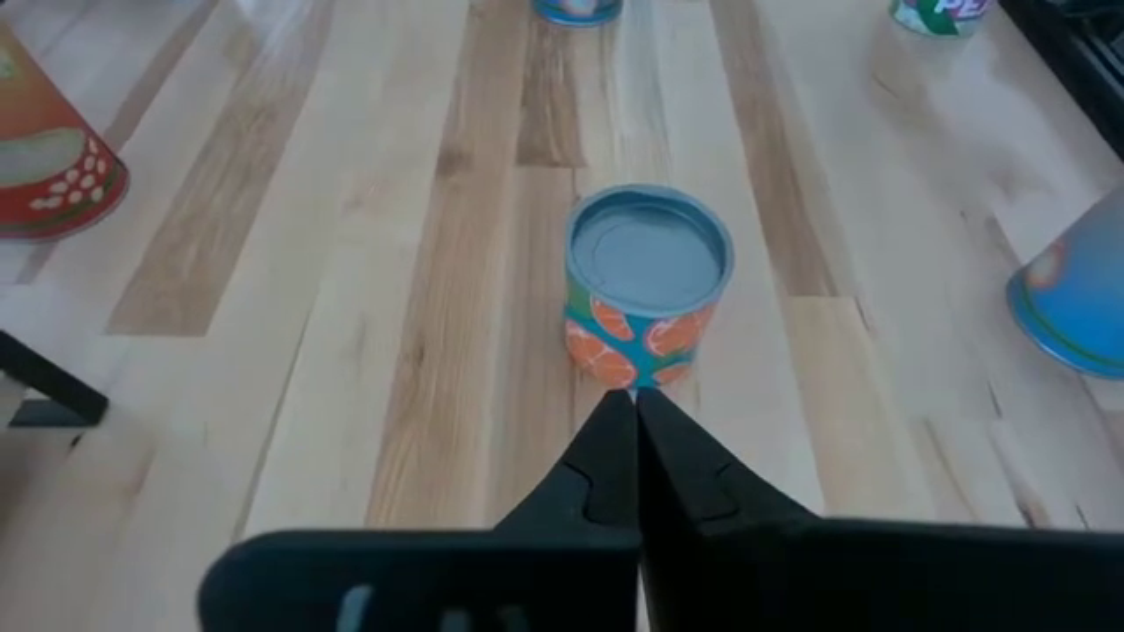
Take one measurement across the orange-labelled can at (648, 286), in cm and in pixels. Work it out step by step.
True size ≈ 5.6 cm
Opposite edges: (568, 284), (724, 289)
Size in pixels = sqrt((724 - 568)^2 + (289 - 284)^2) = 156 px
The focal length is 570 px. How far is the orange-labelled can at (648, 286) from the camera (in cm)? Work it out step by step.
Depth = focal length * true size / size in pixels = 570 * 5.6 / 156 = 20.5 cm
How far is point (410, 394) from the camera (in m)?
0.237
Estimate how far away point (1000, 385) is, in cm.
24.9
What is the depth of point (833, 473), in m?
0.224
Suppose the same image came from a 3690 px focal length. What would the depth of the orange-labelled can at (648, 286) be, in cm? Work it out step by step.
Depth = focal length * true size / size in pixels = 3690 * 5.6 / 156 = 132.5 cm
